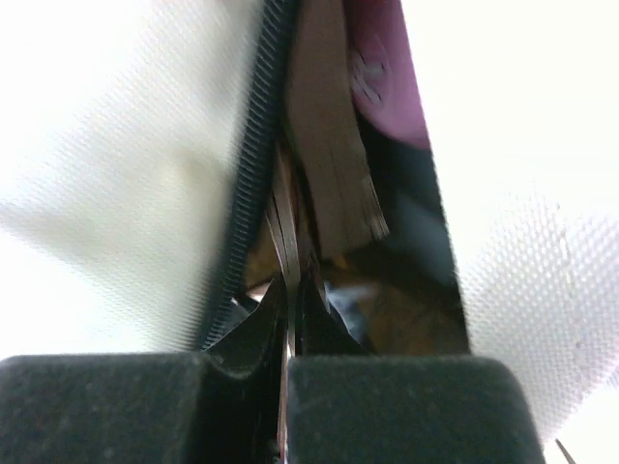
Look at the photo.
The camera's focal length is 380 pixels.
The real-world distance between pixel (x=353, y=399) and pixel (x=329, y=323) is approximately 6 centimetres.
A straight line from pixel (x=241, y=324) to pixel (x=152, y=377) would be 6 centimetres long.
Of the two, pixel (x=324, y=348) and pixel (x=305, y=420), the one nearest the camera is pixel (x=305, y=420).
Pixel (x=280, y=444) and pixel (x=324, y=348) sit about 2 centimetres from each other.
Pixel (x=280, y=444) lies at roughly 7 centimetres from the camera.
